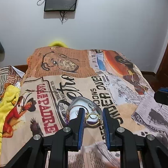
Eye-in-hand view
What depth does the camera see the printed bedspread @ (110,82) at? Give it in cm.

43.7 cm

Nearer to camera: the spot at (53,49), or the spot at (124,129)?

The spot at (124,129)

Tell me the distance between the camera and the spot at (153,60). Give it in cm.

172.2 cm

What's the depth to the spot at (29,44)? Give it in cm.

117.3 cm

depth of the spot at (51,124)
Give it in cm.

24.7 cm

